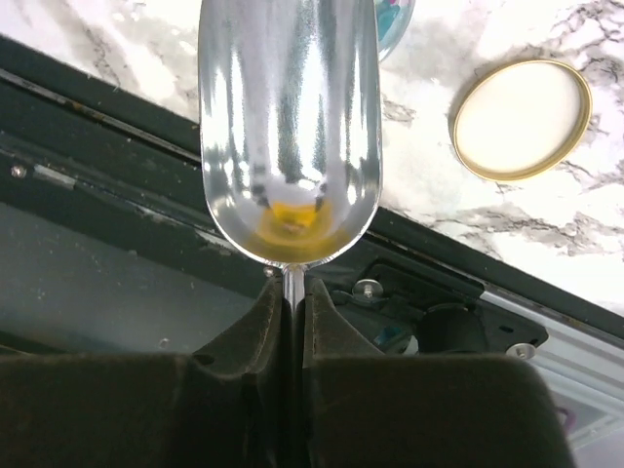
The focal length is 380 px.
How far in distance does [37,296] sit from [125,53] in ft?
1.071

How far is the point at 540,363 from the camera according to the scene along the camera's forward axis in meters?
0.416

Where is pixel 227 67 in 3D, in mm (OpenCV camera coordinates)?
(-25, -49, 111)

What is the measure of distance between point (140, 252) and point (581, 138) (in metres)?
0.388

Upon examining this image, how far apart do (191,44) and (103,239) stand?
0.215m

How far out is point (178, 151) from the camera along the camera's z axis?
31.5 centimetres

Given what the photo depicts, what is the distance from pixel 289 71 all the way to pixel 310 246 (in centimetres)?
5.2

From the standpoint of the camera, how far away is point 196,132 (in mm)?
301

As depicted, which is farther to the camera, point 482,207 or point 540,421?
point 482,207

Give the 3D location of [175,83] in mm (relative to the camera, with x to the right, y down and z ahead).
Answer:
(-102, -111, 278)

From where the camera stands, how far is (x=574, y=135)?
0.262 m

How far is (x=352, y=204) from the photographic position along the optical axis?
11.9cm

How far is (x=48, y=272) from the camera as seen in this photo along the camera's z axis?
414mm

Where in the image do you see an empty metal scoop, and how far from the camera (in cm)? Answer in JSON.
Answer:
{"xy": [289, 127], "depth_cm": 11.2}

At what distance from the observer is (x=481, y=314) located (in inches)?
14.73

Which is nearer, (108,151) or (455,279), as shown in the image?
(108,151)

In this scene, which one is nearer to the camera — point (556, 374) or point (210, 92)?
point (210, 92)

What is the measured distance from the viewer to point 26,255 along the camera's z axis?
40.2cm
